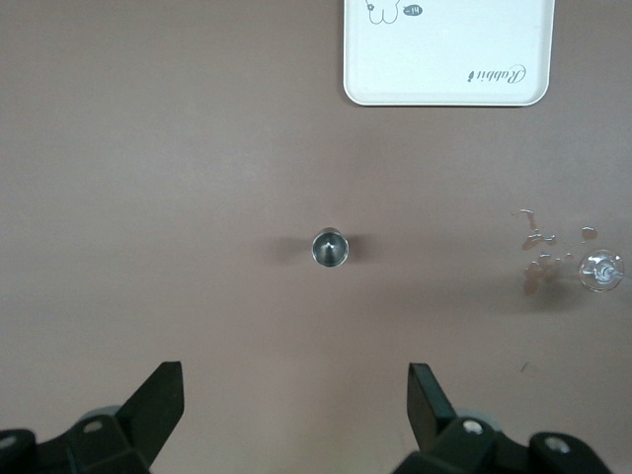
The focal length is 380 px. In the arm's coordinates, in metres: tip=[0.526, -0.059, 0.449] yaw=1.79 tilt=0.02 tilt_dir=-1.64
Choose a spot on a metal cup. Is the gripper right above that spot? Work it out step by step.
Metal cup: at (330, 247)
Where the gripper would land: (320, 257)
Gap right in the image ≈ 0.016 m
Gap up in the image ≈ 0.022 m
Image right, in the arm's axes = (cos(yaw), sin(yaw)) = (cos(1.79), sin(1.79)) = (-0.217, 0.976)
Image up, in the arm's axes = (-sin(yaw), cos(yaw)) = (-0.976, -0.217)
Move = gap right * image right + gap up * image up = 0.016 * (-0.217, 0.976) + 0.022 * (-0.976, -0.217) = (-0.025, 0.011) m
Goal = tip + move = (0.526, -0.059) + (-0.025, 0.011) = (0.501, -0.048) m
Length of the move = sqrt((-0.025)^2 + 0.011^2) = 0.027 m
Lined up (within 0.02 m)? 0.027 >= 0.02, so no
